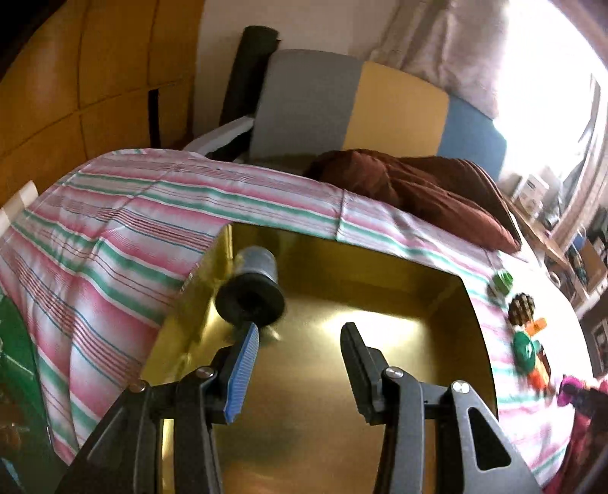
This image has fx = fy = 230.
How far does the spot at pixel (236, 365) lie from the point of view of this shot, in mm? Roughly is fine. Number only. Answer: 81
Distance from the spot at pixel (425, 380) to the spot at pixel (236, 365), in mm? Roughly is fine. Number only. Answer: 203
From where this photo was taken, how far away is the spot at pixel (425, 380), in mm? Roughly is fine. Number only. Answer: 191
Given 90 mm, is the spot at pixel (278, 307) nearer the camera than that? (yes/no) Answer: No
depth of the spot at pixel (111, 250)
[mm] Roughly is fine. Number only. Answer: 235
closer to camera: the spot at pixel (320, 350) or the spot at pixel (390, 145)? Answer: spot at pixel (320, 350)
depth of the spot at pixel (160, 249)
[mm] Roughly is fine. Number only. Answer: 258
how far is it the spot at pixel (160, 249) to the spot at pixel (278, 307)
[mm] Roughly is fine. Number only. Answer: 186
